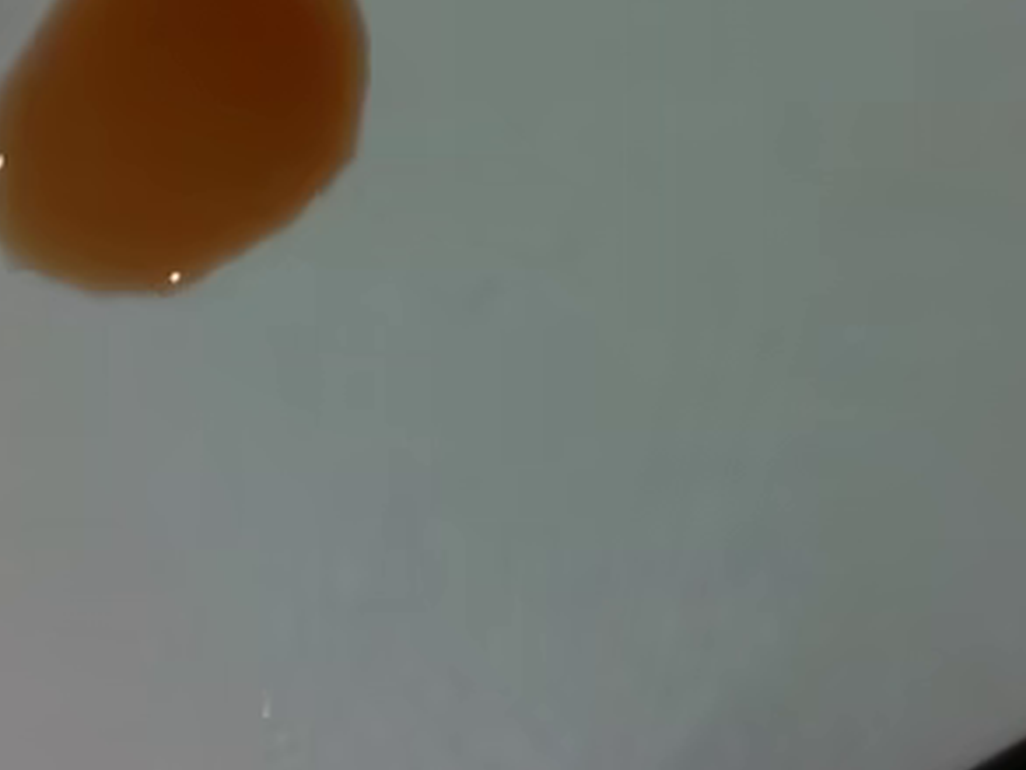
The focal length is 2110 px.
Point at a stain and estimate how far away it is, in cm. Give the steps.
Location: (180, 110)
Edge pixels: (47, 22), (312, 198)
Size in the image = √((312 - 47)² + (198 - 22)²) = 318 px
Actual size ≈ 3.6 cm
Depth = focal length · actual size / size in the image = 2110 · 3.6 / 318 = 23.9 cm
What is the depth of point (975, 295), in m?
0.217
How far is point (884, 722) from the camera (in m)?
0.211
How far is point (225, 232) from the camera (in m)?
0.226
